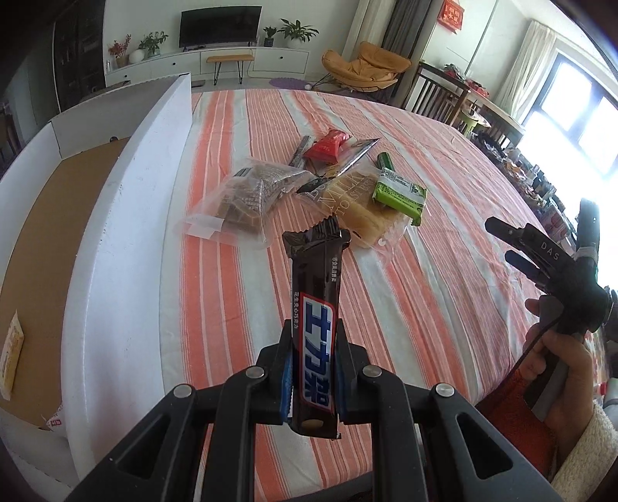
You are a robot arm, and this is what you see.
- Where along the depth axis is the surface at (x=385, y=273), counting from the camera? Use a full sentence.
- Looking through the camera, the surface at (x=385, y=273) is about 0.230 m away.
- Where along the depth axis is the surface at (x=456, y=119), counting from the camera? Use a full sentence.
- Looking through the camera, the surface at (x=456, y=119) is about 1.471 m away.
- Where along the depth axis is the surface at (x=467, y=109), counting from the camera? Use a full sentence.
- Looking through the camera, the surface at (x=467, y=109) is about 1.340 m away.
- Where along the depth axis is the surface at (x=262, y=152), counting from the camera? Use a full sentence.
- Looking through the camera, the surface at (x=262, y=152) is about 0.299 m away.
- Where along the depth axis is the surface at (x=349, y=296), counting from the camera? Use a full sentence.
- Looking through the camera, the surface at (x=349, y=296) is about 0.207 m away.
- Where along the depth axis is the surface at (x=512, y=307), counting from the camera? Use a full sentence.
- Looking through the camera, the surface at (x=512, y=307) is about 0.249 m away.
